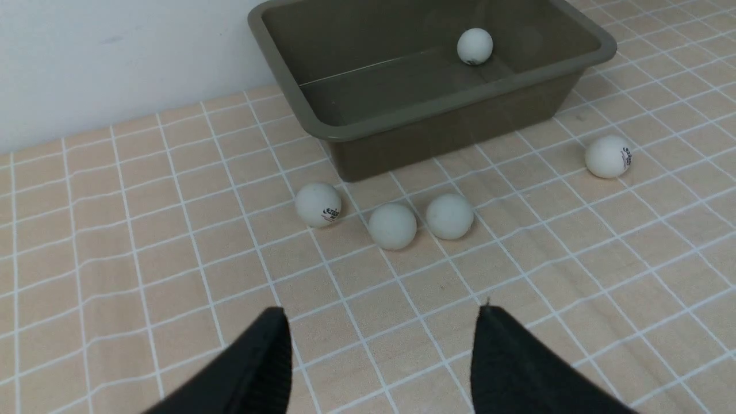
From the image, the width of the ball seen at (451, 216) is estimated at 40 mm.
